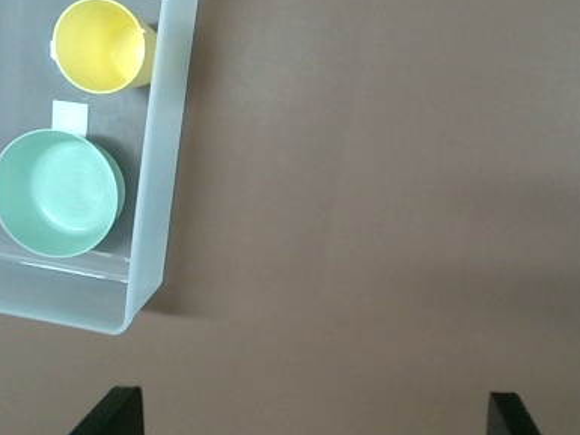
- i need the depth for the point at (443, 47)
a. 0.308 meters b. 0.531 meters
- b
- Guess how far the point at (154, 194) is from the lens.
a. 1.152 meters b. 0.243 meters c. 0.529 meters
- c
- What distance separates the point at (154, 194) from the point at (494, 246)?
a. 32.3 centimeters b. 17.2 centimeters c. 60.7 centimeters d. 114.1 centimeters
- a
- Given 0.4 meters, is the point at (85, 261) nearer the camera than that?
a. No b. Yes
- a
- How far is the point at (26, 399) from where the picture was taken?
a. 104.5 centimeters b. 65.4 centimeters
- b
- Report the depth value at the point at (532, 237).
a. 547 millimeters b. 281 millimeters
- a
